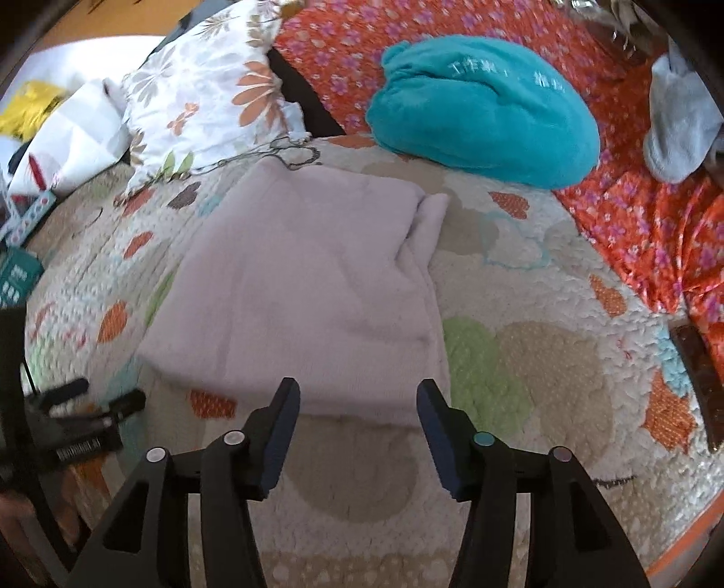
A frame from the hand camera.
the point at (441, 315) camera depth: 20.9 centimeters
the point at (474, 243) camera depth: 26.0 centimeters
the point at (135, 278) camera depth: 27.0 centimeters
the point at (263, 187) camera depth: 24.5 centimeters
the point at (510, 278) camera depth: 23.0 centimeters
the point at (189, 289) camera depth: 18.0 centimeters
